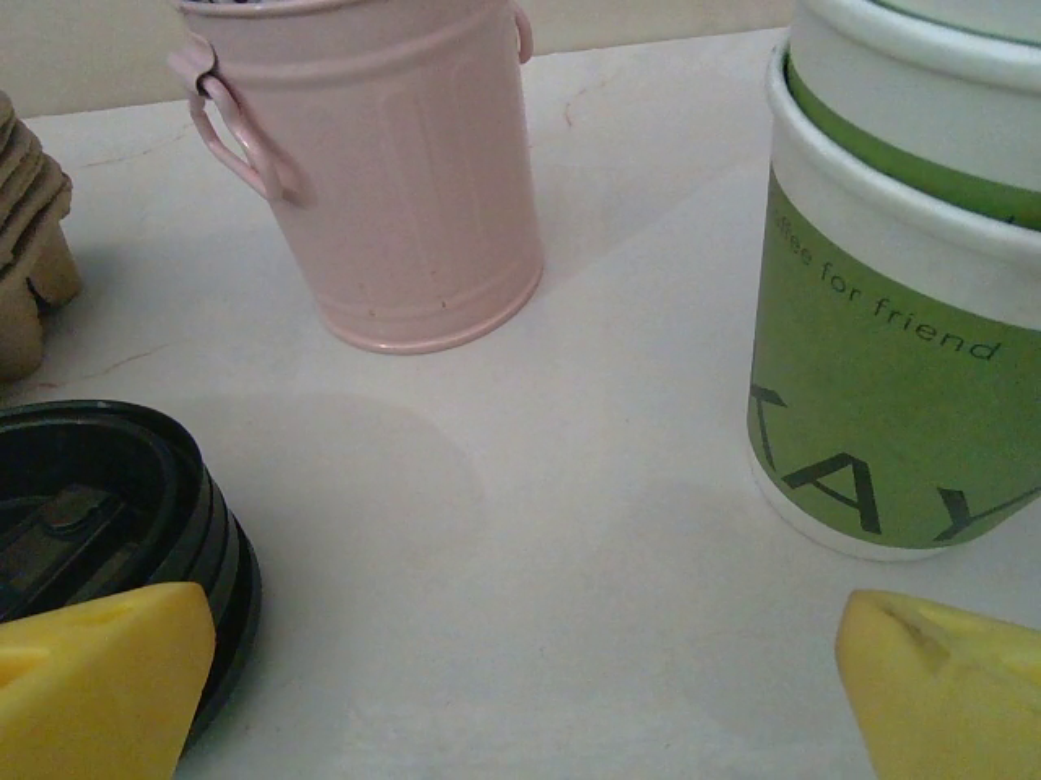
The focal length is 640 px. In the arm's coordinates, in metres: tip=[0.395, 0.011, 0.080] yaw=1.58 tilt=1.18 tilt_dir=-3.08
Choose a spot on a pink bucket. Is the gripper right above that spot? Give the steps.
Pink bucket: pixel (374, 112)
Going straight down, the gripper lands at: (556, 728)
Offset right in the picture ≈ -0.037 m
Offset up in the picture ≈ 0.120 m
Picture right, in the arm's axes = (cos(yaw), sin(yaw)) = (cos(1.58), sin(1.58)) = (-0.009, 1.000)
Picture up, in the arm's axes = (-sin(yaw), cos(yaw)) = (-1.000, -0.009)
Move = offset right × picture right + offset up × picture up = -0.037 × (-0.009, 1.000) + 0.120 × (-1.000, -0.009) = (-0.120, -0.038) m
Target = tip + move = (0.395, 0.011) + (-0.120, -0.038) = (0.275, -0.027) m
Length of the move = √((-0.120)² + (-0.038)²) = 0.126 m
Lined up (within 0.02 m)? 0.126 ≥ 0.02, so no
